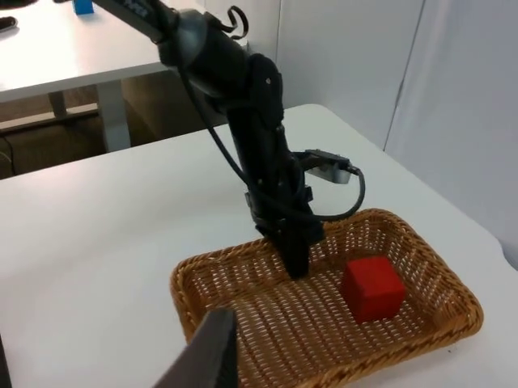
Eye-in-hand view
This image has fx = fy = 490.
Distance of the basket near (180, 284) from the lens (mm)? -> 561mm.
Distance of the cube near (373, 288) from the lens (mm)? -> 579mm.
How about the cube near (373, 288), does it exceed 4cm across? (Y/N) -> Y.
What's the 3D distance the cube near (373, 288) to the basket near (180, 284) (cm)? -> 22.4cm.
